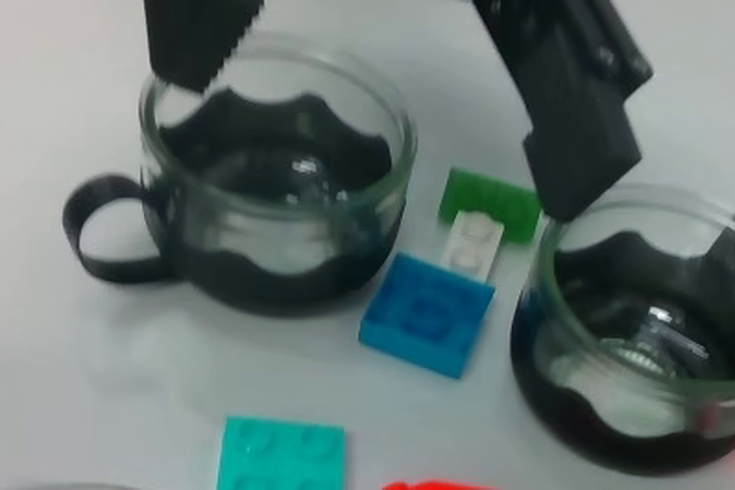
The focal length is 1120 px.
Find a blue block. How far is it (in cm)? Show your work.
Position in the image: (425, 315)
Endpoints: (375, 296), (477, 334)
Size in pixels = √((477 − 375)² + (334 − 296)²) = 109 px
Real size ≈ 3.1 cm
Distance = focal length × real size / size in pixels = 1120 × 3.1 / 109 = 31.9 cm
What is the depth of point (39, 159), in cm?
34.8
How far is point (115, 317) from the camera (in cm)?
31.4
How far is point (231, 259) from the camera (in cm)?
30.0
